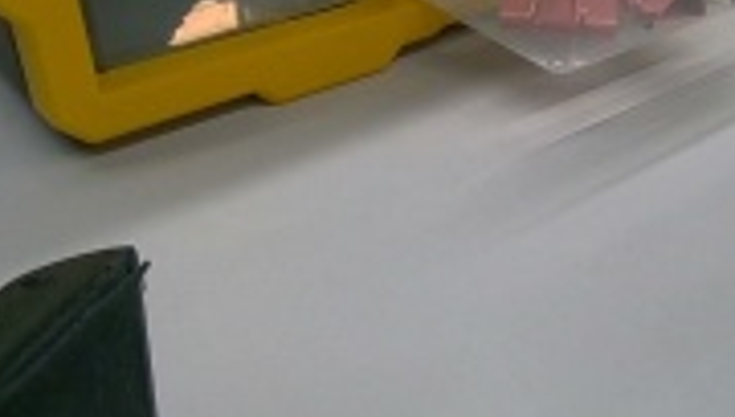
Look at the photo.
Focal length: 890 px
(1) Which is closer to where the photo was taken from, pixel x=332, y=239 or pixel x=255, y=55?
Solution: Pixel x=332, y=239.
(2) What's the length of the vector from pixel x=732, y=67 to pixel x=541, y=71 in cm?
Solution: Approximately 8.1 cm.
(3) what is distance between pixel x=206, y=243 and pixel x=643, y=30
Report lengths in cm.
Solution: Approximately 16.6 cm.
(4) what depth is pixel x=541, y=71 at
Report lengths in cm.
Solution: Approximately 35.1 cm.
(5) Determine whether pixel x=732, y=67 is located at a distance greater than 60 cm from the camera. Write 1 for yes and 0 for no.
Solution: 0
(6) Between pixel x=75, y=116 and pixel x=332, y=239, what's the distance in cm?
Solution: Approximately 9.1 cm.
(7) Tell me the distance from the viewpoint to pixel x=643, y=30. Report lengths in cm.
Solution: Approximately 30.6 cm.
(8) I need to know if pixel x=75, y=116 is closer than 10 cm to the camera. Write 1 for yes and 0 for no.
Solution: 0
